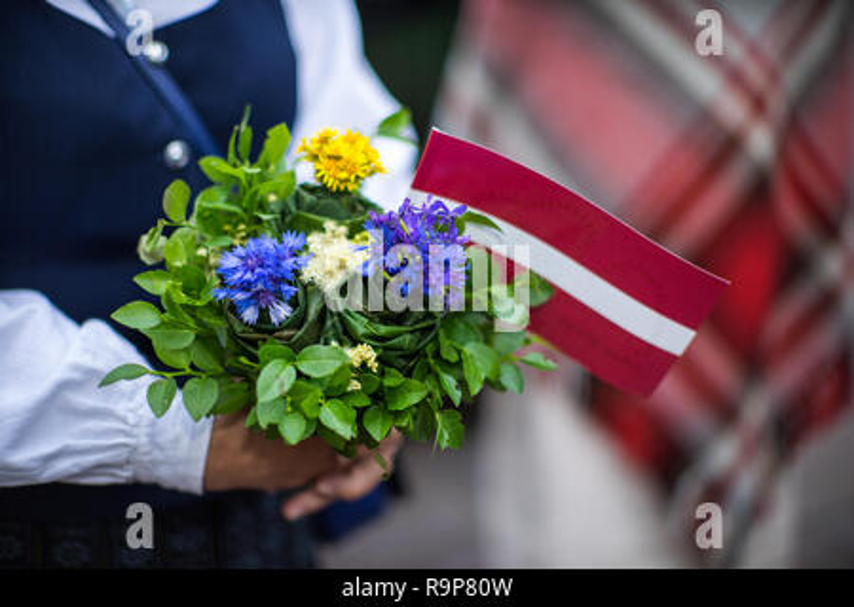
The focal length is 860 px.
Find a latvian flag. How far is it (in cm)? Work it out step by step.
Location: (579, 260)
Opposite edges: (427, 143), (682, 351)
Apparent span = sqrt((682 - 427)^2 + (351 - 143)^2) = 329 px
Physical span ≈ 17.8 cm
Distance = focal length * physical span / apparent span = 860 * 17.8 / 329 = 46.5 cm
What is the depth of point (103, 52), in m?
0.507
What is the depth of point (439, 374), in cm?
43.4
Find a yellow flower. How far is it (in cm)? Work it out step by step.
Location: (340, 158)
Opposite edges: (297, 148), (384, 171)
Apparent span = sqrt((384 - 297)^2 + (171 - 148)^2) = 90 px
Physical span ≈ 4.6 cm
Distance = focal length * physical span / apparent span = 860 * 4.6 / 90 = 44.0 cm
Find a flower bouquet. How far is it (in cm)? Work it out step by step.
Location: (325, 300)
Opposite edges: (139, 255), (553, 365)
Apparent span = sqrt((553 - 139)^2 + (365 - 255)^2) = 428 px
Physical span ≈ 21.3 cm
Distance = focal length * physical span / apparent span = 860 * 21.3 / 428 = 42.8 cm
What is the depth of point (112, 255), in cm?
54.1
